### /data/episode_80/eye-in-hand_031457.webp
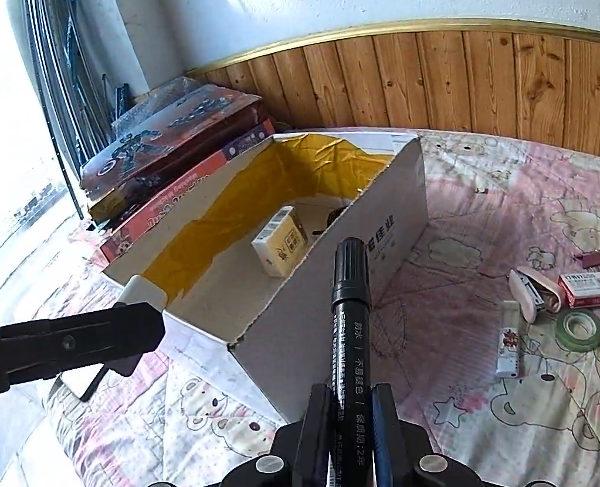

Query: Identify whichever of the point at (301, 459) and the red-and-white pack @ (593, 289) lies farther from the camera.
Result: red-and-white pack @ (593, 289)
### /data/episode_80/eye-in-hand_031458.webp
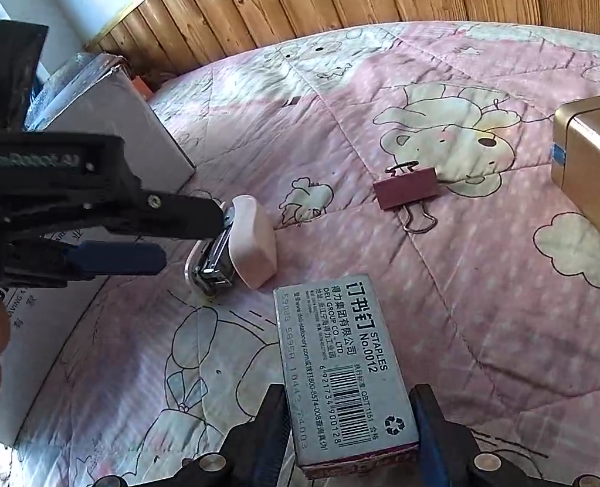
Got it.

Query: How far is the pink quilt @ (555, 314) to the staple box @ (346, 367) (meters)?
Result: 0.081
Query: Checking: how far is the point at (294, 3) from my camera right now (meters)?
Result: 0.461
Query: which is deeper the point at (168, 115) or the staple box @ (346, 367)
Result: point at (168, 115)
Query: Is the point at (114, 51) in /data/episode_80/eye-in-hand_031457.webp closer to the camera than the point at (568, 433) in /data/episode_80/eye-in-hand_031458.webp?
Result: Nope
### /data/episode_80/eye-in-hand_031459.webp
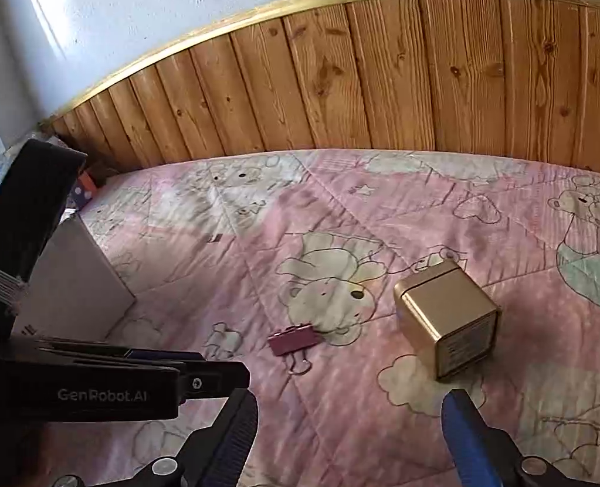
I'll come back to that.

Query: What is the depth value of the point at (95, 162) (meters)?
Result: 0.827
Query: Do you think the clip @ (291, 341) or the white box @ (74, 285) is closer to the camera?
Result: clip
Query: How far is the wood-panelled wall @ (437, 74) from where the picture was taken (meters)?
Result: 0.384
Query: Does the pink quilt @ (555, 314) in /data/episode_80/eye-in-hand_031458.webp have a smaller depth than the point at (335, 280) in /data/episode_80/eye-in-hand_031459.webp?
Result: Yep
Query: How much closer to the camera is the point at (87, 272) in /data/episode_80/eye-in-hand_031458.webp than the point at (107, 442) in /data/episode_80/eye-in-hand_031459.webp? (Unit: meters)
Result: 0.046
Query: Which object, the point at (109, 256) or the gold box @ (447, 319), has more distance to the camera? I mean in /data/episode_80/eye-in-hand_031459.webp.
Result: point at (109, 256)
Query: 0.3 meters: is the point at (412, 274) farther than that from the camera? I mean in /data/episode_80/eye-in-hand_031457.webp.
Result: Yep
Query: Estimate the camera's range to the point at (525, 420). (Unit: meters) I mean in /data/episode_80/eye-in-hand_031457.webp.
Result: 0.208
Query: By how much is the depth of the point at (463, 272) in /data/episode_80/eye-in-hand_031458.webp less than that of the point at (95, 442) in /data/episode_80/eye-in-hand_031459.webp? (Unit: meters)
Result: 0.087
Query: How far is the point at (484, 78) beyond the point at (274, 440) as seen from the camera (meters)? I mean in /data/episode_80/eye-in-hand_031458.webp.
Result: 0.148
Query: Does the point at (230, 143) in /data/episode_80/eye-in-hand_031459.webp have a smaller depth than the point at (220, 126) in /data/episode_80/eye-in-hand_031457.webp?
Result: Yep
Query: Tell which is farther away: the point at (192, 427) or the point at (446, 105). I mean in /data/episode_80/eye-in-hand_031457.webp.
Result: point at (446, 105)
